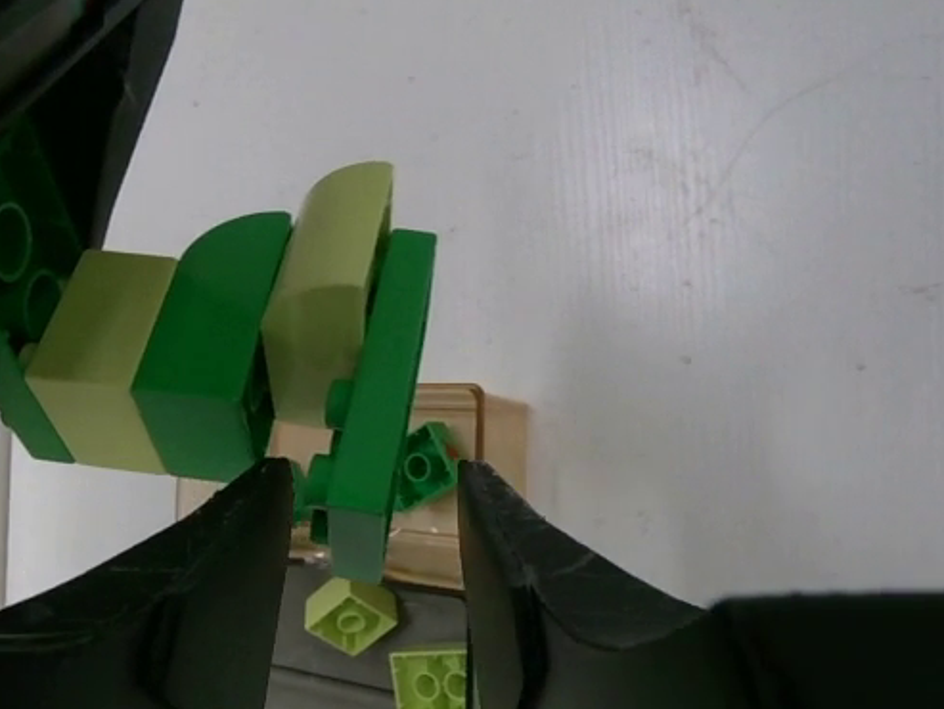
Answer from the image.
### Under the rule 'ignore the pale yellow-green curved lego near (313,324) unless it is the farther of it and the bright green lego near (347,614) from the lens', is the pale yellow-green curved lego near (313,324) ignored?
Yes

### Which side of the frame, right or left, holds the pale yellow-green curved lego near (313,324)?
Left

